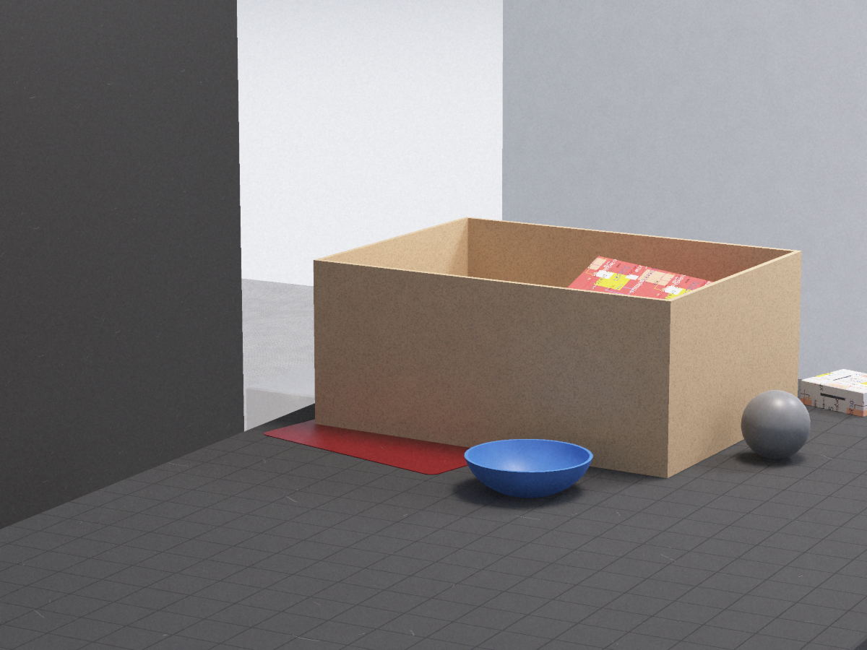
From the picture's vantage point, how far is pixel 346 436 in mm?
2602

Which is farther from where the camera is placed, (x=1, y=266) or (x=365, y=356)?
(x=1, y=266)

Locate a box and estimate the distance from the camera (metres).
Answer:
(837, 392), 2.698 metres

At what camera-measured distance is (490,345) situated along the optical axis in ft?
8.28

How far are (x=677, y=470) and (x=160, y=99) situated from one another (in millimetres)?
866

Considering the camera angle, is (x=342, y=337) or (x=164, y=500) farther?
(x=342, y=337)

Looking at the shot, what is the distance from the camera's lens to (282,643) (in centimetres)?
199.1

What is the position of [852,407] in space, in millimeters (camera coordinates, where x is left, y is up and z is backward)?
(-432, -85, -2687)

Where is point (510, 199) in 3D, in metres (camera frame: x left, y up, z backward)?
(-0.236, 0.385, -7.985)

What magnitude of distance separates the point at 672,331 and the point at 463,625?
19.50 inches

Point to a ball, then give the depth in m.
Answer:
(775, 424), 2.482 m

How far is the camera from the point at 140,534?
2.27 metres

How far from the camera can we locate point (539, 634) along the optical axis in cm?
201.0

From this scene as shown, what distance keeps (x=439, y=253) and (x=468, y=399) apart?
30.8cm

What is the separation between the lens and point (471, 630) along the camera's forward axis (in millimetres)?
2019

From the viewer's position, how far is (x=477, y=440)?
2.55 m

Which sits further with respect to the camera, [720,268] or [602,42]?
[602,42]

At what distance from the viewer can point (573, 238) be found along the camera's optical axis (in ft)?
9.17

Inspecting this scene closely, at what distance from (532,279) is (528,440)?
0.40m
